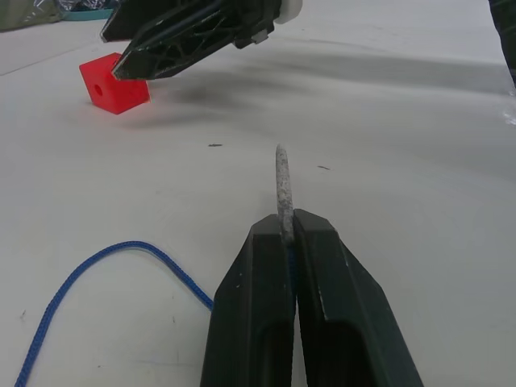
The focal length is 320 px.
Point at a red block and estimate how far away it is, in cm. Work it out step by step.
Position in the image: (115, 96)
Edge pixels: (105, 57), (125, 109)
Size in the image = sqrt((125 - 105)**2 + (109 - 57)**2) = 56 px
Real size ~ 3.5 cm
Distance from the camera = focal length * real size / size in the image = 320 * 3.5 / 56 = 20.0 cm
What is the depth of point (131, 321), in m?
0.103
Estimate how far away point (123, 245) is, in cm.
12.6
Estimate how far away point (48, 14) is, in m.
0.491
